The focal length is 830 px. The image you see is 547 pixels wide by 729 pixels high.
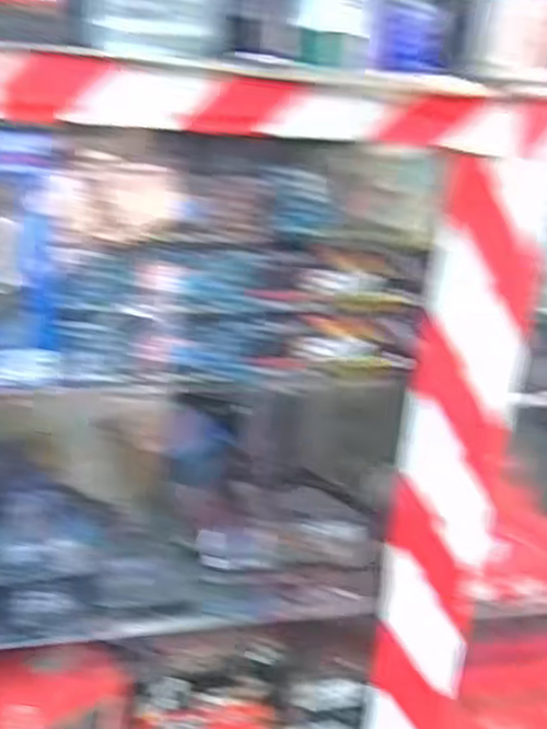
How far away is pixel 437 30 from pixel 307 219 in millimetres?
189

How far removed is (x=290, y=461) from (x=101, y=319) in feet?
1.678

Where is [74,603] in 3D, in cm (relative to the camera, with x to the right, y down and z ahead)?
(-19.3, 23.1, 76.2)

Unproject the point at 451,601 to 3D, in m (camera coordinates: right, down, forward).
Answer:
(0.188, 0.254, 0.872)

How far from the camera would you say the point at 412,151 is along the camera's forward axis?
2.503 ft

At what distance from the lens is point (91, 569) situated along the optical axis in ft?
2.522

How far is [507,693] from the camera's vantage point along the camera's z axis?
96.8 cm

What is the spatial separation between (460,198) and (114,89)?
1.003ft

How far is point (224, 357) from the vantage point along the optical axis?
735 mm

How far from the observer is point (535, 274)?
0.816 m

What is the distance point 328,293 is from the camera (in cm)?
77.1

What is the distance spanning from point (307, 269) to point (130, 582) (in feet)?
1.102

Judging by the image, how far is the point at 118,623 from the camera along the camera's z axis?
77.3 centimetres

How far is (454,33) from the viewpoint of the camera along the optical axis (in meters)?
0.777

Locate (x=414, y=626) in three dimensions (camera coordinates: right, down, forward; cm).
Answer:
(14.9, 28.0, 86.4)

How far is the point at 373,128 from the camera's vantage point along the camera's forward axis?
2.441 feet

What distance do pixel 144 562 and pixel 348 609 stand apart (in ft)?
0.694
